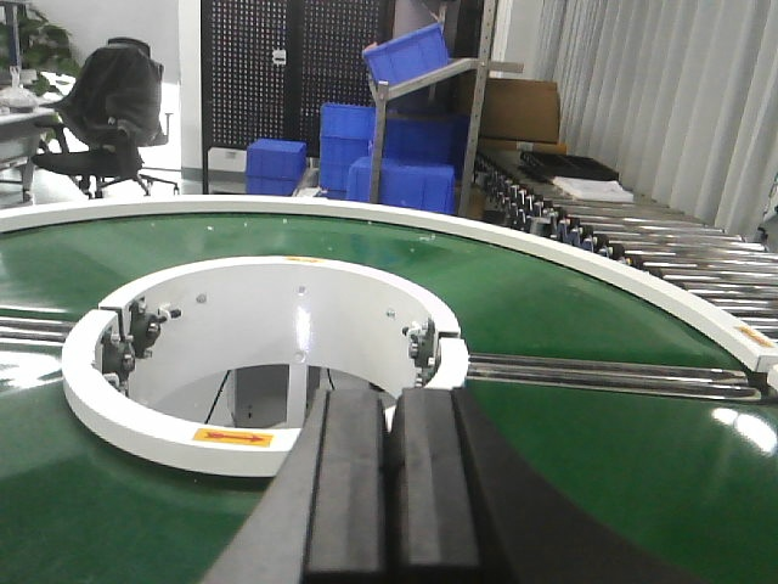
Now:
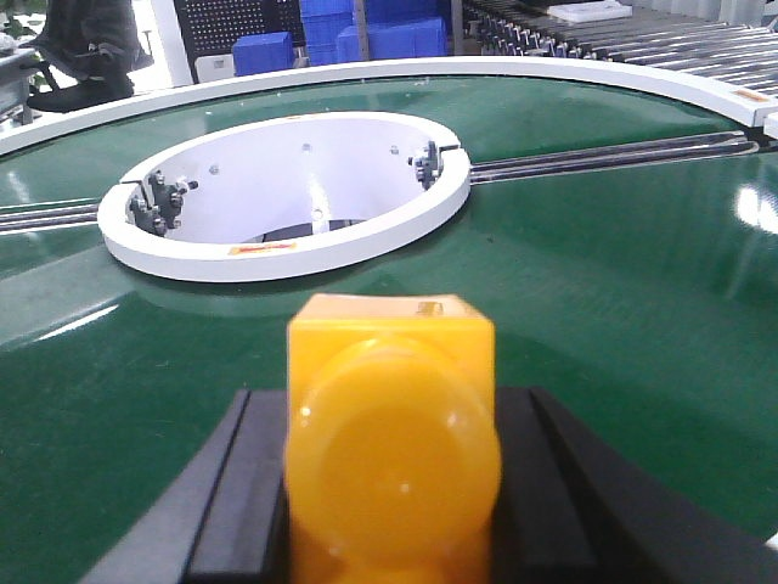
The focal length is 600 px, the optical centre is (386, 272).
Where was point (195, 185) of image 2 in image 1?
[177, 314]
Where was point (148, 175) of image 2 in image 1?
[131, 302]
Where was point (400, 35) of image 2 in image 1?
[411, 176]
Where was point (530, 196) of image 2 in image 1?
[527, 411]
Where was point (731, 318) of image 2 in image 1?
out of view
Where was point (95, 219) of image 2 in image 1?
[60, 342]
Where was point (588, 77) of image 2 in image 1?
[592, 271]
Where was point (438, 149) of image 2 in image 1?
[437, 332]
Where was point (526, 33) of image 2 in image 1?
[531, 199]
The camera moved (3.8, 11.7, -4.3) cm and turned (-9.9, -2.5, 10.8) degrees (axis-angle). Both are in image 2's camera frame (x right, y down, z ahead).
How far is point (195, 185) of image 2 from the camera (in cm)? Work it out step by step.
In image 1: (177, 314)
Lens distortion: small
With the camera's turn undone = (177, 314) rotated by (9.9, 2.5, -10.8) degrees = (208, 246)
Parallax in y = 246 - 185 = 61 px
Pixels from centre = 246 - 272 = -26 px
Depth = (focal length * move down - pixels from centre * move ahead) / parallax = (600 * 11.7 - (-26) * (-4.3)) / 61 = (7020 - 111.8) / 61 = 6908.2 / 61 = 113.2 cm
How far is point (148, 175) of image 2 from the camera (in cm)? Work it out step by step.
In image 1: (131, 302)
Lens distortion: small
With the camera's turn undone = (131, 302) rotated by (9.9, 2.5, -10.8) degrees = (162, 243)
Parallax in y = 243 - 175 = 68 px
Pixels from centre = 243 - 272 = -29 px
Depth = (focal length * move down - pixels from centre * move ahead) / parallax = (600 * 11.7 - (-29) * (-4.3)) / 68 = (7020 - 124.7) / 68 = 6895.3 / 68 = 101.4 cm
